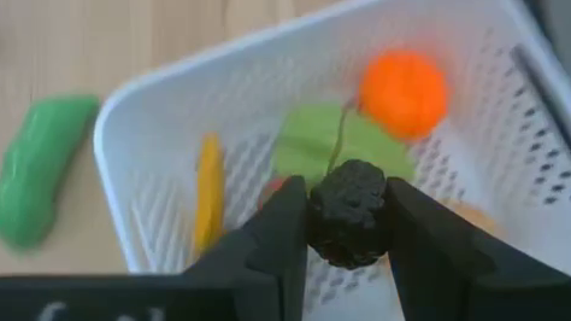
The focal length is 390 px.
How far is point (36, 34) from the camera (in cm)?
25.0
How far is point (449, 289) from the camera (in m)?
0.063
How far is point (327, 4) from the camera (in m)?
0.270
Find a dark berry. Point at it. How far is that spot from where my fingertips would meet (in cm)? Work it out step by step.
Where the fingertips would meet: at (337, 201), depth ~ 10.9 cm
Dark berry: at (347, 229), depth ~ 9.6 cm
Forward = object depth - fingertip depth = 9.6 - 10.9 = -1.3 cm
Right of the fingertips ~ 0.1 cm
Down from the fingertips ~ 0.5 cm
Distance = sqrt(forward**2 + right**2 + down**2) = sqrt((-1.3)**2 + 0.1**2 + 0.5**2) = 1.4 cm
